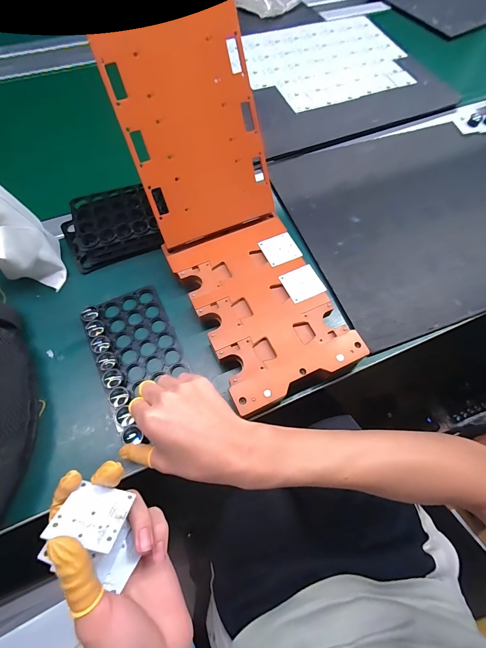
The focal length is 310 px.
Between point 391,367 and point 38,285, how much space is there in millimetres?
884

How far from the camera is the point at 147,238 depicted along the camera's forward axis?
44.9 centimetres

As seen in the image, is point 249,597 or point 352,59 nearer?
point 249,597

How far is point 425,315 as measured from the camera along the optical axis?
42.2cm

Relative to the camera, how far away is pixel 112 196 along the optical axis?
0.47m

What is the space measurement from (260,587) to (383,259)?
1.593 feet

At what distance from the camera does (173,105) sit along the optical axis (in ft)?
1.14

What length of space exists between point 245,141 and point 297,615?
589 mm

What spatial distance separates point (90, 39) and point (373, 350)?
1.482 ft

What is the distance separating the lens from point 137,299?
421 millimetres

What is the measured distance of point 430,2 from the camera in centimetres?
83.8

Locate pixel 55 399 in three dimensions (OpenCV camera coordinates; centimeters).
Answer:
(-21.9, 8.8, 36.5)

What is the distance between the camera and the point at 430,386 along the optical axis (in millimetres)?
904

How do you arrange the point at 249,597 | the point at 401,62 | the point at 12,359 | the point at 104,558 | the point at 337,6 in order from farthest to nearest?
the point at 337,6
the point at 401,62
the point at 249,597
the point at 12,359
the point at 104,558

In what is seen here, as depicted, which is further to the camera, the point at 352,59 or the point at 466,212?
the point at 352,59

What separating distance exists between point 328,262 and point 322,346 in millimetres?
144

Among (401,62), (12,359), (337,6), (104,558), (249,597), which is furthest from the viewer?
(337,6)

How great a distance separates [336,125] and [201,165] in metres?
0.34

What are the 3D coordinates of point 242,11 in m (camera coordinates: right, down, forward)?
(-0.002, -0.715, 0.717)

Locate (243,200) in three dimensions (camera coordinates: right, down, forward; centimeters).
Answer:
(0.1, -16.4, 41.7)

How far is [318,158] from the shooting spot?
0.55 m

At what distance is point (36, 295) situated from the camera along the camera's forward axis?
0.41m

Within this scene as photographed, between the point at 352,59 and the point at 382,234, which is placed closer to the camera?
the point at 382,234
